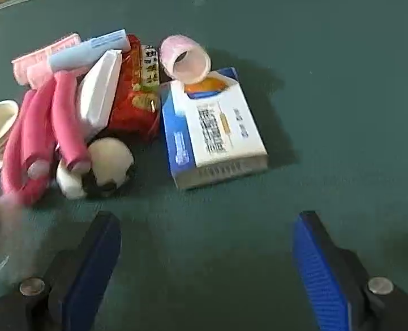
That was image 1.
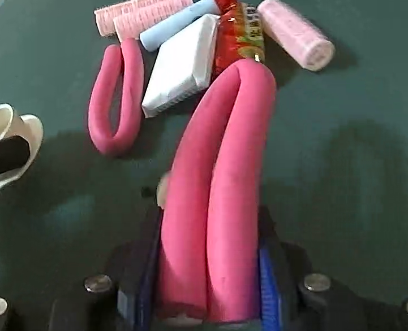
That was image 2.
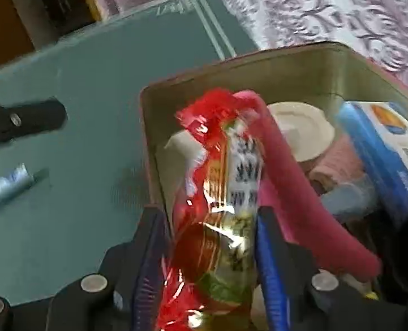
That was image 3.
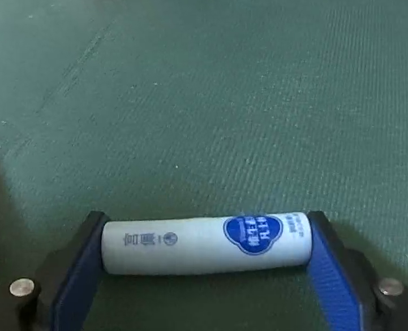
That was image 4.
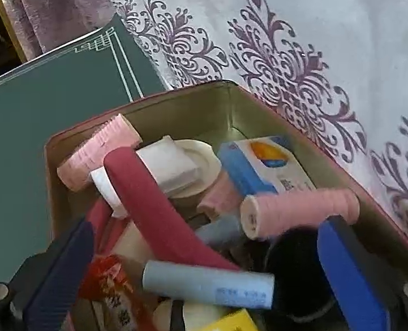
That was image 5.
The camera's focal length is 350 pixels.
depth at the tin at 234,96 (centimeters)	31.6
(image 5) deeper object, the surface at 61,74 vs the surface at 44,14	surface at 44,14
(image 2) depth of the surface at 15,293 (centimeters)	17.3
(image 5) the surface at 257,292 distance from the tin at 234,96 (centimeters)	19.7
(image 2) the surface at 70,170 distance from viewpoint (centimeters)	22.2
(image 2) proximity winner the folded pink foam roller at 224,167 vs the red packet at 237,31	folded pink foam roller
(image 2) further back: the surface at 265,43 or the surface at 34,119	surface at 265,43
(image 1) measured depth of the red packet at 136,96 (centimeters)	22.1
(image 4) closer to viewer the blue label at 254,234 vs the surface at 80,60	blue label at 254,234
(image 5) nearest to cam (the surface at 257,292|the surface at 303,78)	surface at 257,292
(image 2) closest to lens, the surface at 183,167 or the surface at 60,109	surface at 183,167
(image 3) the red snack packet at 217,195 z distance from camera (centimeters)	11.3
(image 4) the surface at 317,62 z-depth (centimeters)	17.4
